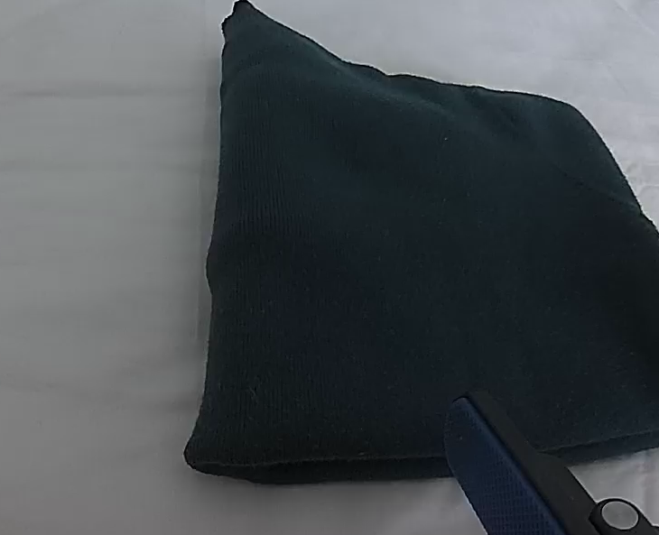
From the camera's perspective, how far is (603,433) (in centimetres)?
20.9

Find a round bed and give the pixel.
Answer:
(52, 124)

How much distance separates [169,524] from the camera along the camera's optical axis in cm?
16.9

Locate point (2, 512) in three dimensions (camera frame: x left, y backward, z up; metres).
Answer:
(0.107, -0.153, -0.088)

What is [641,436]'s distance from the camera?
0.22 meters

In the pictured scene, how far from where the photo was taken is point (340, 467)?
0.643ft

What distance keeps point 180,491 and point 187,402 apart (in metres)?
0.04

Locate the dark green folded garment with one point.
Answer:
[422,268]

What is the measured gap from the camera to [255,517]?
178 mm

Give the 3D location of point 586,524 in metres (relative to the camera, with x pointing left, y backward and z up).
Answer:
(-0.044, -0.078, -0.042)

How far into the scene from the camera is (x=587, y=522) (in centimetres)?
7.9

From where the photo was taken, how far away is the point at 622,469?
0.21 metres

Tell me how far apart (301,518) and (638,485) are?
155mm

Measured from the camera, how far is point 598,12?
2.034 feet

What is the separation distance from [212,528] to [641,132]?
44.8 centimetres
